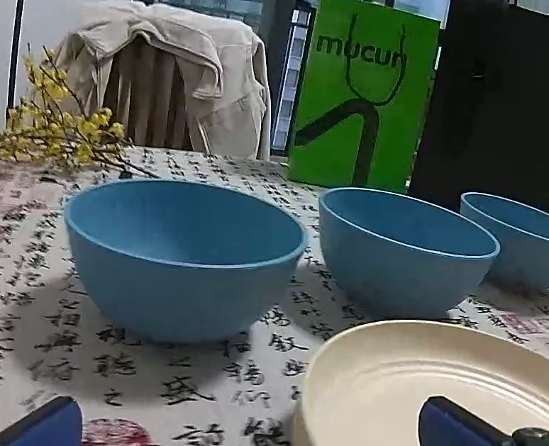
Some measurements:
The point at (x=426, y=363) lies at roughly 30.6 centimetres from the camera.
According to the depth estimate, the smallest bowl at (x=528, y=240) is 47.0 centimetres from the camera.
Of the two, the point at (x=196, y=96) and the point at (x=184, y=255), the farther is the point at (x=196, y=96).
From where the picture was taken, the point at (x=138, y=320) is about 28.4 centimetres away.
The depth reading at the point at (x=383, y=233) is 49.4 centimetres.
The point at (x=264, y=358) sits 32.7 centimetres from the camera.
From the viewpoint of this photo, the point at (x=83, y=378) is 27.1 centimetres away.
